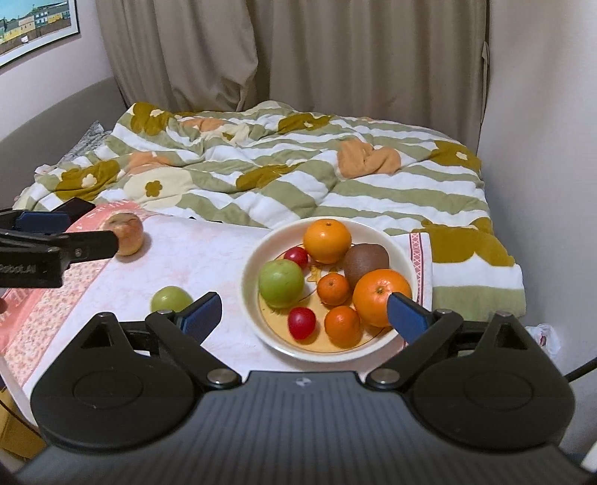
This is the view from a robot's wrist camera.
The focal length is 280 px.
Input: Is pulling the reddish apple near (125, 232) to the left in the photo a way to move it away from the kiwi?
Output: yes
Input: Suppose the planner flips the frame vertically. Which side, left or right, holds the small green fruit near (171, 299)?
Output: left
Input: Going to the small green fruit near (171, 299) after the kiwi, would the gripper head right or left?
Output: left
